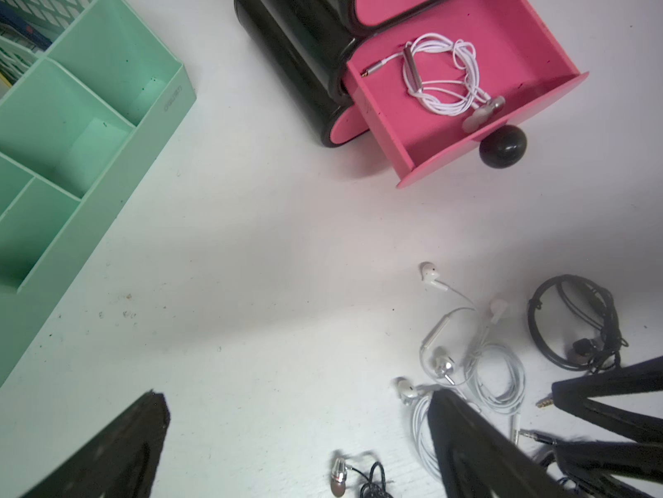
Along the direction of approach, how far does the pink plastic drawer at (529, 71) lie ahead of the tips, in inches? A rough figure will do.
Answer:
9in.
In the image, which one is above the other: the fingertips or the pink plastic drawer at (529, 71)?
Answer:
The pink plastic drawer at (529, 71).
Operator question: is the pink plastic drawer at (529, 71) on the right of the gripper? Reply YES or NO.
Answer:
YES
